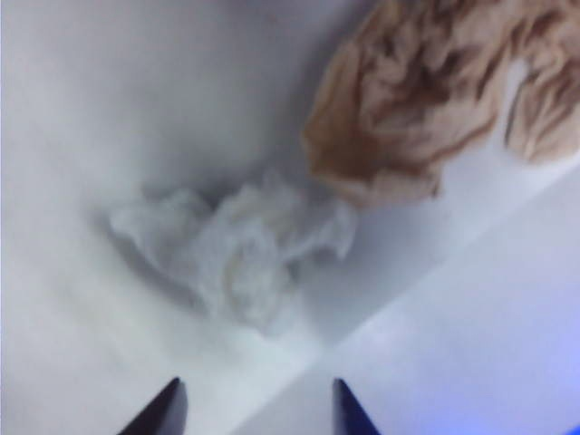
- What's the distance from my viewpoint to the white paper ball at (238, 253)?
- 0.139 metres
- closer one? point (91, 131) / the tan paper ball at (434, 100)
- the tan paper ball at (434, 100)
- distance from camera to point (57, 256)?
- 0.140 metres
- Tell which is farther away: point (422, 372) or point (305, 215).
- point (422, 372)
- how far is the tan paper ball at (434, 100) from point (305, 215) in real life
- 0.053 metres
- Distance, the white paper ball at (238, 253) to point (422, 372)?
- 0.085 metres
